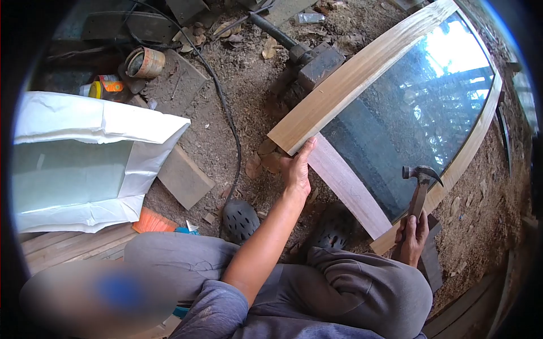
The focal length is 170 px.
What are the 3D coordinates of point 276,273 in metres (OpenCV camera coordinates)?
(-0.004, 0.263, 0.417)

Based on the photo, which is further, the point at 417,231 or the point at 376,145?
the point at 376,145

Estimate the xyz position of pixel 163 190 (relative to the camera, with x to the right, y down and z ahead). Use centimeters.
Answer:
(-45.8, 5.7, 58.5)

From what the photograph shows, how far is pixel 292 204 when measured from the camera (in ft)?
1.165

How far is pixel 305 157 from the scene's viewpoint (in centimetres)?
37.1

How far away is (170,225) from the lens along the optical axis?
60.4cm

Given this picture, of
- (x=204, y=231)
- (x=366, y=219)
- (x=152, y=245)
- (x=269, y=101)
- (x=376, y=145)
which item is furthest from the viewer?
(x=204, y=231)

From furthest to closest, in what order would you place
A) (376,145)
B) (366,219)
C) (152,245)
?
(366,219)
(376,145)
(152,245)

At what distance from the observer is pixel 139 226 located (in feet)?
1.844

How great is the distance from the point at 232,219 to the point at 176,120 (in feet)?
1.123

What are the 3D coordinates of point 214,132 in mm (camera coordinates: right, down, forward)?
(-202, -137, 516)

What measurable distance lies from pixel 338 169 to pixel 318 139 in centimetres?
8.7

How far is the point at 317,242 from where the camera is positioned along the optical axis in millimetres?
500

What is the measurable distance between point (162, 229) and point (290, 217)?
588mm

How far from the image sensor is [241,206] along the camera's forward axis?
521 millimetres

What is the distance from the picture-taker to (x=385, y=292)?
0.157 metres

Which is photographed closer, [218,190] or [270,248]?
[270,248]

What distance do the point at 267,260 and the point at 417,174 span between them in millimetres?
342

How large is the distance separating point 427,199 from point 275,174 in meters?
0.489

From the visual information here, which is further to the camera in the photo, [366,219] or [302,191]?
[366,219]

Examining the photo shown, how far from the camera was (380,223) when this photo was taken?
16.27 inches

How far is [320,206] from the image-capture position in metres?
0.529

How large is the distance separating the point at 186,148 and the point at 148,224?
1.349 ft
